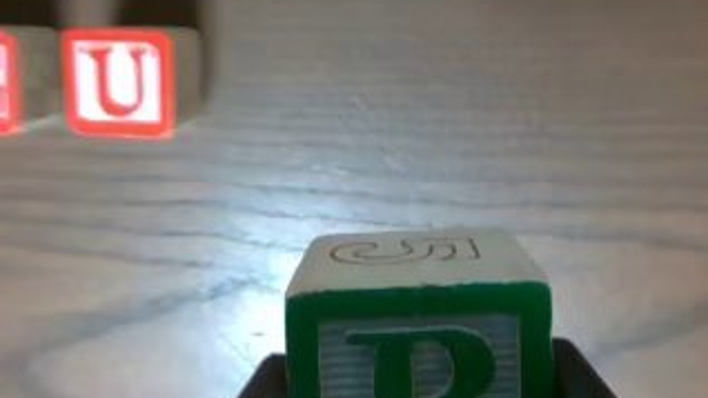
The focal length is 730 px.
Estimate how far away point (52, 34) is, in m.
0.229
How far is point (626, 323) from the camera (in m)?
0.248
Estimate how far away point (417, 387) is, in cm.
7.9
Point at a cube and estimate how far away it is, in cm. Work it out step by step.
Pixel: (417, 307)
Opposite edges: (291, 380), (551, 368)
Span in the image = sqrt((551 - 291)^2 + (380 - 368)^2) = 260 px
Actual span ≈ 2.8 cm
Depth = focal length * actual span / span in the image = 730 * 2.8 / 260 = 7.9 cm
